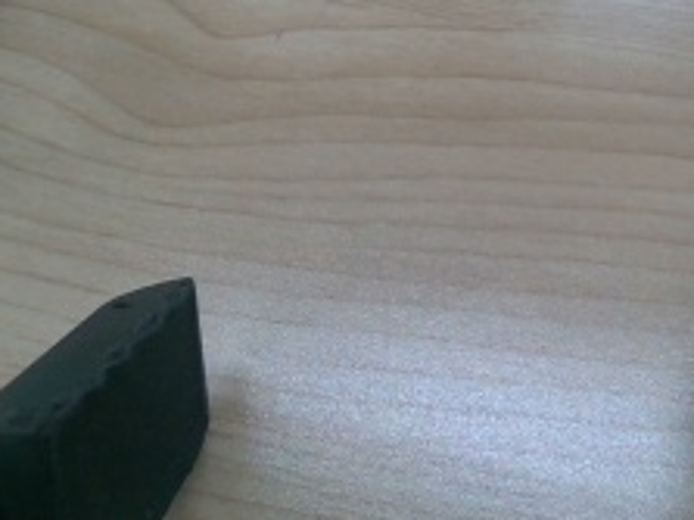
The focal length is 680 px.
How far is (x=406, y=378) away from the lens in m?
0.105

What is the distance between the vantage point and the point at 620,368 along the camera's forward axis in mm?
101

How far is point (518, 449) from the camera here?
97mm

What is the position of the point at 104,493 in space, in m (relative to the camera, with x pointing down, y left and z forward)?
(0.023, 0.023, 0.068)

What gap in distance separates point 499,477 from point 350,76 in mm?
82

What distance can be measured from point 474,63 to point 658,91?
0.037 metres

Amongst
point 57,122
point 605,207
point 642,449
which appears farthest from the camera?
point 57,122

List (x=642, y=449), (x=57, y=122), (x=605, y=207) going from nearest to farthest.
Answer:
(x=642, y=449) → (x=605, y=207) → (x=57, y=122)

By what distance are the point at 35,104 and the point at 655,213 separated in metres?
0.119

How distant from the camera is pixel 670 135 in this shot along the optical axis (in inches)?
4.81

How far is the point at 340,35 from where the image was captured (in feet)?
0.465

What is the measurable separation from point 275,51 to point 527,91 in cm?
5.2

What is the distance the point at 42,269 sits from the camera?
0.121 meters

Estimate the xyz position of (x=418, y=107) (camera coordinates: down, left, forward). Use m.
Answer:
(-0.029, -0.014, 0.131)

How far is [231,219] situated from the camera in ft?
0.400

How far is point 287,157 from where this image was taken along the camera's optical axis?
0.419 feet

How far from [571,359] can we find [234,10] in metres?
0.101

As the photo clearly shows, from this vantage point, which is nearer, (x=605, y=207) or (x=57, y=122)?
(x=605, y=207)

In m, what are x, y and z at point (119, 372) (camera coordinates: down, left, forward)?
(0.011, 0.023, 0.071)

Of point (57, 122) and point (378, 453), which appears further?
point (57, 122)

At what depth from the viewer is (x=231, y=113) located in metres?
0.134

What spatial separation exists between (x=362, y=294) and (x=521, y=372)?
2.9 centimetres
